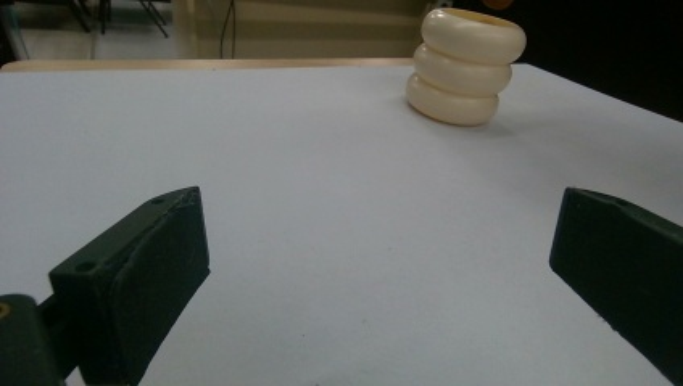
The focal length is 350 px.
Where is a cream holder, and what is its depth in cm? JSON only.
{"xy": [471, 49], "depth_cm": 32.8}
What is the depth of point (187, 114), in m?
0.304
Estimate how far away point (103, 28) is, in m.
2.753
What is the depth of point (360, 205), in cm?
23.6
